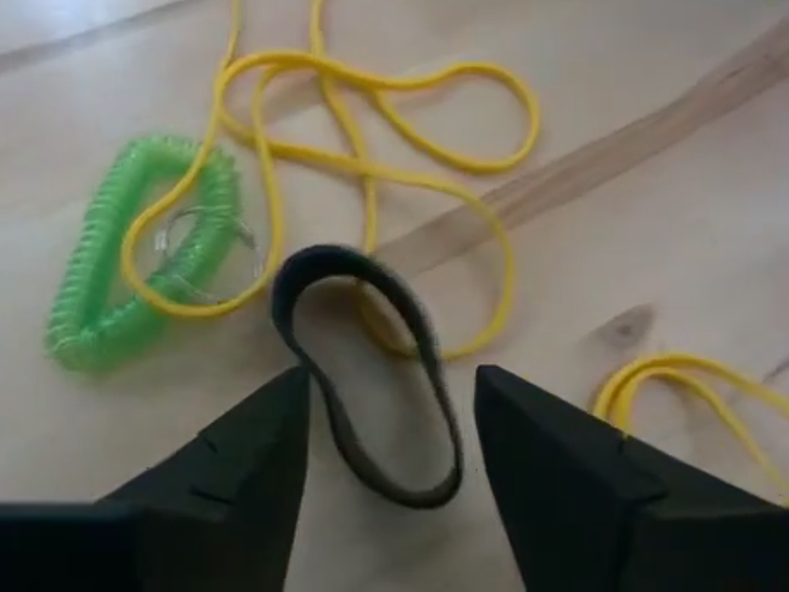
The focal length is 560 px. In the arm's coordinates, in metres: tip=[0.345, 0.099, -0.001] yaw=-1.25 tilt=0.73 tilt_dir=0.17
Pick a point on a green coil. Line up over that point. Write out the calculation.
Green coil: at (98, 336)
Where the gripper would land: (382, 399)
Gap right in the image ≈ -0.061 m
Gap up in the image ≈ 0.012 m
Image right, in the arm's axes = (cos(yaw), sin(yaw)) = (cos(-1.25), sin(-1.25)) = (0.315, -0.949)
Image up, in the arm's axes = (-sin(yaw), cos(yaw)) = (0.949, 0.315)
Move = gap right * image right + gap up * image up = -0.061 * (0.315, -0.949) + 0.012 * (0.949, 0.315) = (-0.008, 0.062) m
Target = tip + move = (0.345, 0.099) + (-0.008, 0.062) = (0.337, 0.161) m
Length of the move = sqrt((-0.008)^2 + 0.062^2) = 0.063 m
Lined up to begin with (within 0.02 m)? 0.063 >= 0.02, so no
